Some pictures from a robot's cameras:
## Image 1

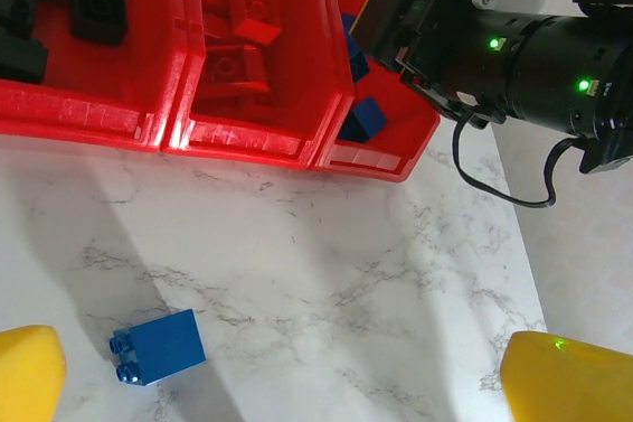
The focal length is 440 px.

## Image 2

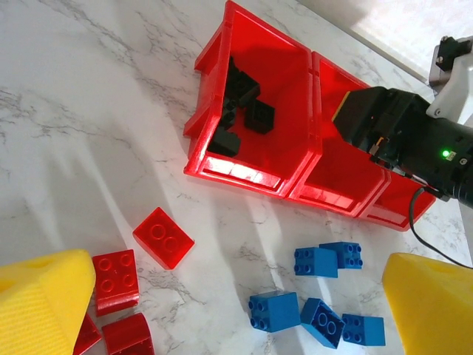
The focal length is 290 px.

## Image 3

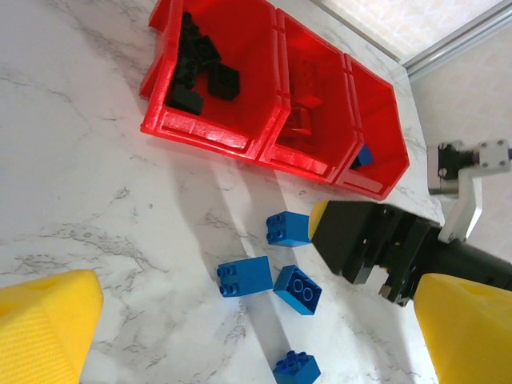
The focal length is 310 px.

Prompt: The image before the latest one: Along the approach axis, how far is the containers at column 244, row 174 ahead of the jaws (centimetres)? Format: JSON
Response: {"answer_cm": 19.3}

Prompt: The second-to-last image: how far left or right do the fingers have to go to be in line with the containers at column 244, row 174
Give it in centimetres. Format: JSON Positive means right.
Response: {"right_cm": 0.4}

